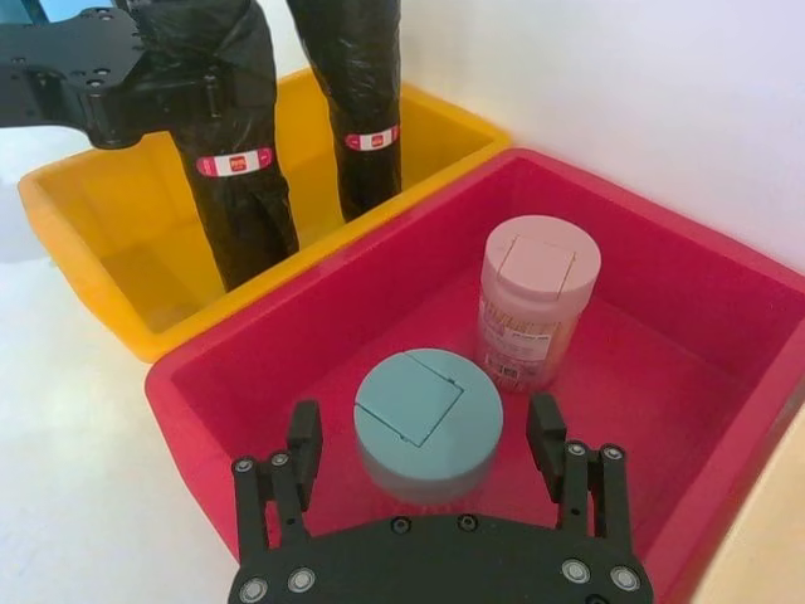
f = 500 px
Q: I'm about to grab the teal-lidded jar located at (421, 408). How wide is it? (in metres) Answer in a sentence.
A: To grasp the teal-lidded jar located at (421, 408), the gripper must open about 0.047 m.
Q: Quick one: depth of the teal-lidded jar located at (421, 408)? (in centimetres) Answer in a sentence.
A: The teal-lidded jar located at (421, 408) lies at roughly 16.0 cm from the camera.
